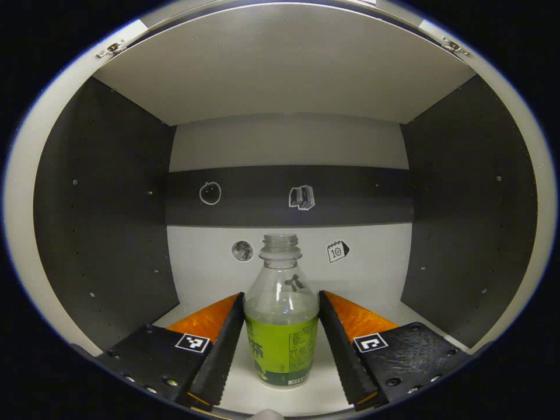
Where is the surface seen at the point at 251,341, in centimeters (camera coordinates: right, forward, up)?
(-2.4, 11.5, -11.9)

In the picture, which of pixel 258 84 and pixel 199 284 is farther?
pixel 199 284

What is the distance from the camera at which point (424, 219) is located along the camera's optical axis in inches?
10.07

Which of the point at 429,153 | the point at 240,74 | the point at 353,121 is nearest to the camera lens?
the point at 240,74

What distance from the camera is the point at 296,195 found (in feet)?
0.990

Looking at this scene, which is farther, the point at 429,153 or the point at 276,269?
the point at 429,153

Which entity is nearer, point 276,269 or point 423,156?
point 276,269

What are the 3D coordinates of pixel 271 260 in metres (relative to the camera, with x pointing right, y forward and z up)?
(-0.006, 0.125, -0.039)

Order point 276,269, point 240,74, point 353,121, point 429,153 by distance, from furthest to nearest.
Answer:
point 353,121 > point 429,153 > point 240,74 > point 276,269

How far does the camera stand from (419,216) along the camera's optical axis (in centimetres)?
27.2

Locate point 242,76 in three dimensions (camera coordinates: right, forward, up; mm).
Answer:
(-51, 183, 197)

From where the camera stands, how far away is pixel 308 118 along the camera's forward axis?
0.303 m

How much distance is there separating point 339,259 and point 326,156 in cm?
20.1

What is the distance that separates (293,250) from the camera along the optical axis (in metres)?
0.128

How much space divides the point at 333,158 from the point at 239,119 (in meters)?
0.187

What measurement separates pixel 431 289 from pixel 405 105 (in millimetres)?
355

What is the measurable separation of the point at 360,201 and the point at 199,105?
327 millimetres

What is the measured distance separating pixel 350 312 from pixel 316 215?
0.210 meters

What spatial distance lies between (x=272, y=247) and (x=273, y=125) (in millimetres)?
265

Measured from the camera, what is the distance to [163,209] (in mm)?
300

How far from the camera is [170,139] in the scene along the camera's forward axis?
299 mm

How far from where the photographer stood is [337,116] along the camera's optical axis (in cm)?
30.2

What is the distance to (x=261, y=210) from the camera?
30.2 cm
